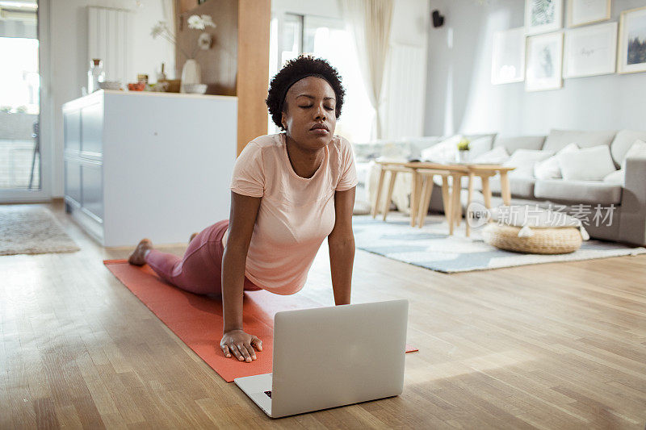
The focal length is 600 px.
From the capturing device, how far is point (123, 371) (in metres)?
1.64

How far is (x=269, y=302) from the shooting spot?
2.42 m

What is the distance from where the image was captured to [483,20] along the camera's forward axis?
23.0ft

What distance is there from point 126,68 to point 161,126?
3.45m

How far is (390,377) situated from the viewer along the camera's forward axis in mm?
1521

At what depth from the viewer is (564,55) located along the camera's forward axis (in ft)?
19.7

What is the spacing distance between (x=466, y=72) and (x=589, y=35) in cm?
178

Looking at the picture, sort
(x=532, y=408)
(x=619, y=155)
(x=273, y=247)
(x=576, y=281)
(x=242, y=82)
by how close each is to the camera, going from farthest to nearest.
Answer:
(x=619, y=155) → (x=242, y=82) → (x=576, y=281) → (x=273, y=247) → (x=532, y=408)

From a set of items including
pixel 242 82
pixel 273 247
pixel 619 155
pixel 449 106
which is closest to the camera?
pixel 273 247

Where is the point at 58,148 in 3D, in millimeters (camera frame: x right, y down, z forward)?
(-2898, -726, 6547)

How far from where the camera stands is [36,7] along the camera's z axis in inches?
251

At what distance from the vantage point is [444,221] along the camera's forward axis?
544 cm

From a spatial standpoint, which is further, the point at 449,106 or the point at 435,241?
the point at 449,106

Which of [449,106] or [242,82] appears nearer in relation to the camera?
[242,82]

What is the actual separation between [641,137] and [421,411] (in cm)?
425

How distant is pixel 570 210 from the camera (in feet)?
15.0

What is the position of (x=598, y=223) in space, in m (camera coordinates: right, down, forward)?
(2.04, 0.07, 4.43)

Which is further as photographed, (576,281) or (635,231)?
(635,231)

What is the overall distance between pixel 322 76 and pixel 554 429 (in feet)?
3.58

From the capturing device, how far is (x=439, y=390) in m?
1.59

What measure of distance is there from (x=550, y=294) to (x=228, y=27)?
2557mm

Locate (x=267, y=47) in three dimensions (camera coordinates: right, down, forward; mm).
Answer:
(-357, -1083, 3852)

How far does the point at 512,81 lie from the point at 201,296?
5.19m
